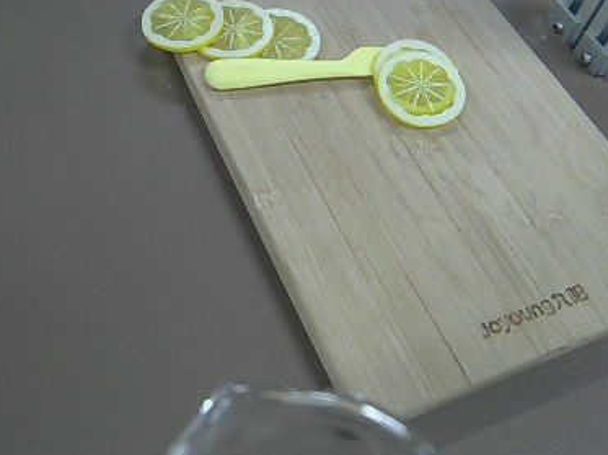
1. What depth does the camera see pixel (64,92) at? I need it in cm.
The depth is 49.8 centimetres.
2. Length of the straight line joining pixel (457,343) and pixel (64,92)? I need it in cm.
Best guess: 29.9 centimetres.
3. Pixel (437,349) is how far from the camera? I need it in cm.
Pixel (437,349) sits about 42.2 centimetres away.
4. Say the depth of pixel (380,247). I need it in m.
0.450 metres from the camera.
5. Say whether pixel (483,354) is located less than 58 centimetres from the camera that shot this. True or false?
True
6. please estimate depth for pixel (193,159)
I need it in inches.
Maybe 19.1 inches.
